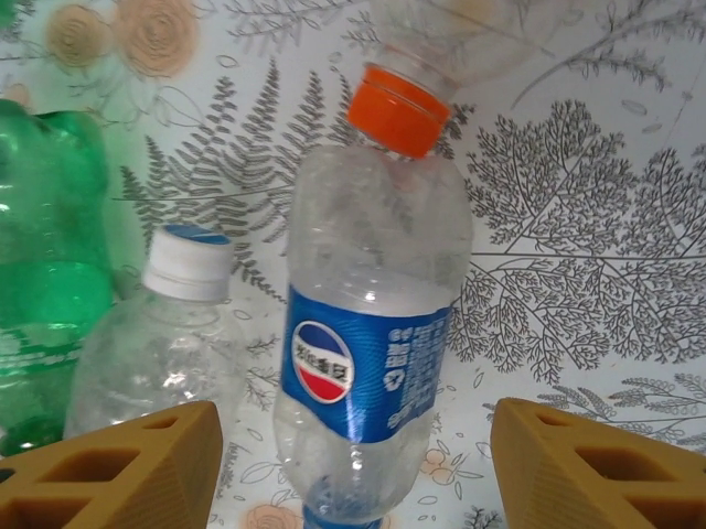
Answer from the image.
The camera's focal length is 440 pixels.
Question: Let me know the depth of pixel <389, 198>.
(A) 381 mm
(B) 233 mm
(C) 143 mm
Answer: C

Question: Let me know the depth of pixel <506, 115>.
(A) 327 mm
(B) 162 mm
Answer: B

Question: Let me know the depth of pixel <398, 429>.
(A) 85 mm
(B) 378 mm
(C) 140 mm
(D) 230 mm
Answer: C

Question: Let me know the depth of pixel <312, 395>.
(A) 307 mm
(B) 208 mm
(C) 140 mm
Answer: C

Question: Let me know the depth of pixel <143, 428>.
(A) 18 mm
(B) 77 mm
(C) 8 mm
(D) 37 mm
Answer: B

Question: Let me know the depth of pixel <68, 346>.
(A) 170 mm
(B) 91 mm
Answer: A

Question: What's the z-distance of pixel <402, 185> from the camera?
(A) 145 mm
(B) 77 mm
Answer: A

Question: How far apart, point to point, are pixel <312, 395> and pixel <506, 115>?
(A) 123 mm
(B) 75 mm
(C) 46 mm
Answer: A

